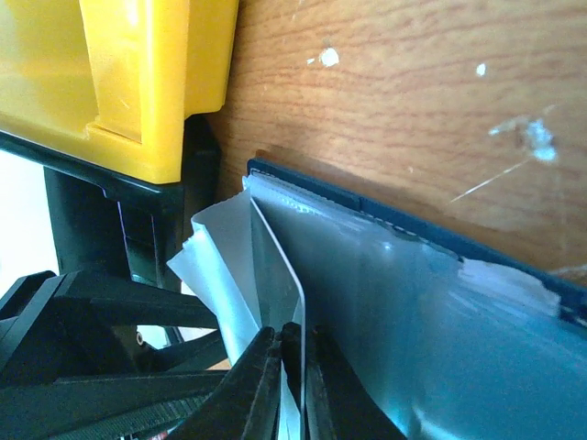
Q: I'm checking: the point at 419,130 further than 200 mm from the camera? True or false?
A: False.
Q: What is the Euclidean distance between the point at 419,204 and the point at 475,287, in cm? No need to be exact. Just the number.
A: 2
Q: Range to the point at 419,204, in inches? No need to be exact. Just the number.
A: 3
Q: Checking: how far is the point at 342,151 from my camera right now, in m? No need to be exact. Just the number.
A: 0.08
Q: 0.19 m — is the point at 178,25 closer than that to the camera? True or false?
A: True.
